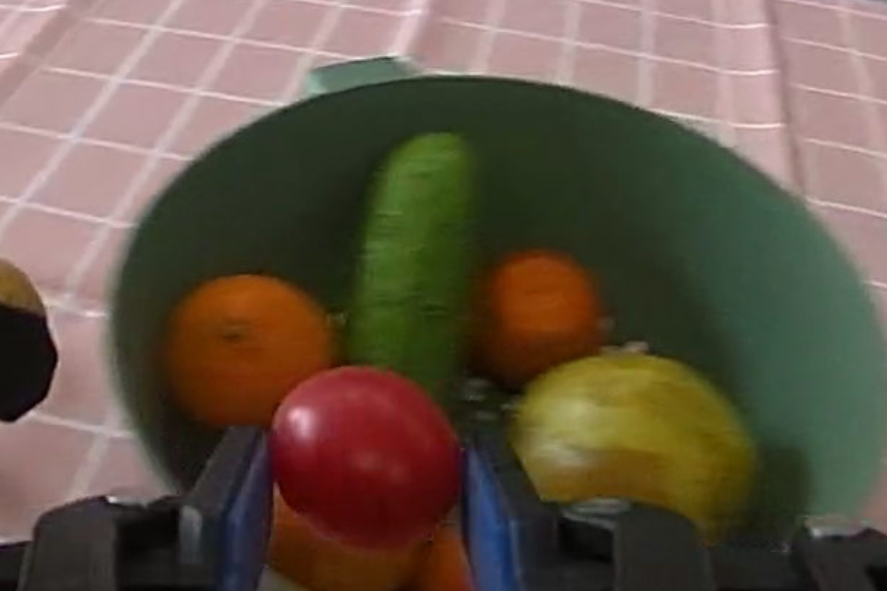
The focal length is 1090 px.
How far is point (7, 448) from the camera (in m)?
0.308
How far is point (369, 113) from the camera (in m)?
0.325
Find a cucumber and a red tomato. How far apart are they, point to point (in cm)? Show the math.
Cucumber: at (406, 315), depth ≈ 28.3 cm
Red tomato: at (358, 445), depth ≈ 13.2 cm
Offset across the image ≈ 1.0 cm
Depth offset = 28.3 - 13.2 = 15.1 cm
Total distance = √(offset across the image² + depth offset²) = √(1.0² + 15.1²) = 15.1 cm
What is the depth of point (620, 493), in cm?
24.8
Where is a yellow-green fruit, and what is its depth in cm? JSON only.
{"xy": [623, 425], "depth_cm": 25.4}
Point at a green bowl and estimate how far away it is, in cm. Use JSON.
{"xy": [712, 262], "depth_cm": 31.6}
